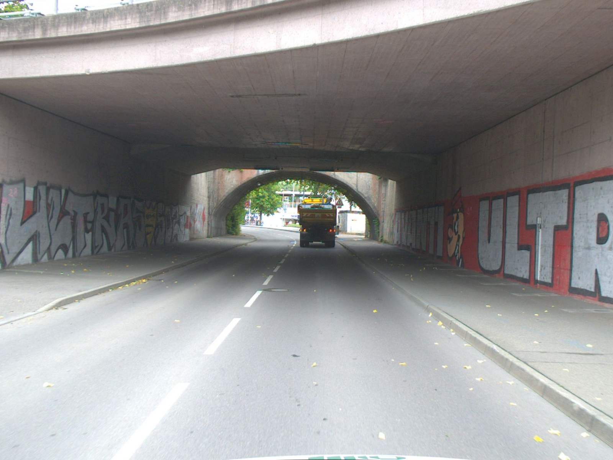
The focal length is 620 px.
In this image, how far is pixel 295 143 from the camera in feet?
85.0

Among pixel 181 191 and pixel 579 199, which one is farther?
pixel 181 191

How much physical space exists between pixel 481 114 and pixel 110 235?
15.7 m

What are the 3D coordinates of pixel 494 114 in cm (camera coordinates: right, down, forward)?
(540, -315, 1756)

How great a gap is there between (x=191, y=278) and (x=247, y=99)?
5.49 metres

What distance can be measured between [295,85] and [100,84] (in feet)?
15.1

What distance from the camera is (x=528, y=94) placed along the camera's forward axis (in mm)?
14824

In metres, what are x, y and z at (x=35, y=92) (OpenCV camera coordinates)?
(-6.95, -3.36, 16.10)

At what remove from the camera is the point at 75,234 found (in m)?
21.9

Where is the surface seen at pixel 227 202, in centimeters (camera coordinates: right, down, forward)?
(-682, -230, 5364)

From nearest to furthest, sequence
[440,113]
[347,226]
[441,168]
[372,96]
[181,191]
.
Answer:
[372,96], [440,113], [441,168], [181,191], [347,226]

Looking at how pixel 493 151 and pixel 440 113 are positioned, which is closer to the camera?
pixel 440 113

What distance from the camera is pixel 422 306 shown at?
12569 mm

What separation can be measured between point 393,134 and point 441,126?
2528 mm

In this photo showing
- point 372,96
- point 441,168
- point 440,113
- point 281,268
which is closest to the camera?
point 372,96

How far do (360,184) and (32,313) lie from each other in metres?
41.7

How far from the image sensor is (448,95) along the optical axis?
1506 centimetres

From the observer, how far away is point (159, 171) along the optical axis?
3324 centimetres

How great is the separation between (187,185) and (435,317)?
104 ft

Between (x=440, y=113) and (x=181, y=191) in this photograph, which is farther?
(x=181, y=191)

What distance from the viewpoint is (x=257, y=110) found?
1780cm

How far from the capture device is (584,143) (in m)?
13.2

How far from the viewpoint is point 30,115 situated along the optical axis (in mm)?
18025
